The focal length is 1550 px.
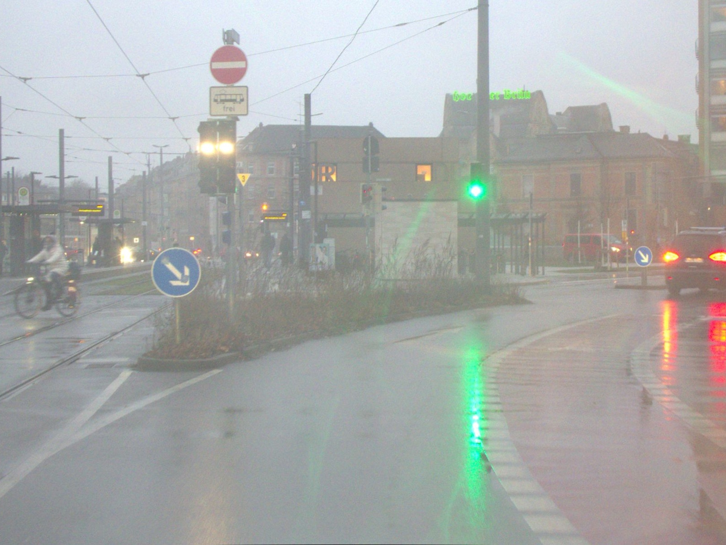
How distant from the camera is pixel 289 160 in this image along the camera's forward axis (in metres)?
18.8

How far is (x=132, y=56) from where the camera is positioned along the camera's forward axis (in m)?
22.9

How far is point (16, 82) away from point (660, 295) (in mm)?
30224

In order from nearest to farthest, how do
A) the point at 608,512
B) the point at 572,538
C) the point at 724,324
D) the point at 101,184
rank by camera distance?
1. the point at 572,538
2. the point at 608,512
3. the point at 101,184
4. the point at 724,324

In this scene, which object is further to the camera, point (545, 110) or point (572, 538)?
point (545, 110)

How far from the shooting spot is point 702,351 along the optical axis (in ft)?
149

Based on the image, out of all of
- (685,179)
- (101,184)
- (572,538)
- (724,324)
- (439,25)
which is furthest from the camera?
(685,179)

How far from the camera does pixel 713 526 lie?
9.08 metres

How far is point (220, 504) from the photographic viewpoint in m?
18.7

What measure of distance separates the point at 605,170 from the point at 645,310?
427 centimetres

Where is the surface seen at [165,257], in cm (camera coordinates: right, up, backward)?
(-240, 18, -1885)

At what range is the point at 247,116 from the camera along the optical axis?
23.1 metres

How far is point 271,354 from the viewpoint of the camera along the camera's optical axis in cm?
1894

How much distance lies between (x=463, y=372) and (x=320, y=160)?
3.08m

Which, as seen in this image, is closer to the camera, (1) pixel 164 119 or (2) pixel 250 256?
(2) pixel 250 256

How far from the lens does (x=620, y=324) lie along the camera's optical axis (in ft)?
150

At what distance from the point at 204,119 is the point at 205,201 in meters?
1.21

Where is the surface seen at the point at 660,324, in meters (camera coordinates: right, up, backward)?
(8.70, -1.52, -45.58)

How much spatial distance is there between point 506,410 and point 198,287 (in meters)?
5.15

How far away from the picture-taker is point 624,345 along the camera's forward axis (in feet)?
150

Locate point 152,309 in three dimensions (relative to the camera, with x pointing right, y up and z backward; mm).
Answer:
(-2550, -441, -18831)

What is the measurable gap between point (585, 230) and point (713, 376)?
5620 mm
